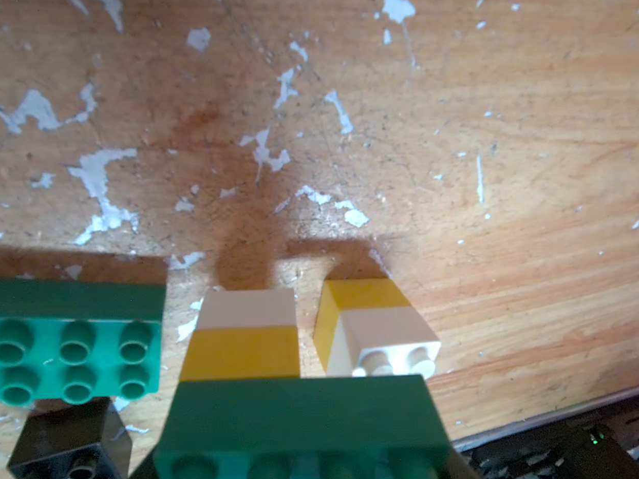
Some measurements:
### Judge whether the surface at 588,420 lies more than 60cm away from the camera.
No

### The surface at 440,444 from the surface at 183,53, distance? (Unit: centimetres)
11.0cm

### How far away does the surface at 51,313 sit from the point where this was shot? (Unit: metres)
0.097m

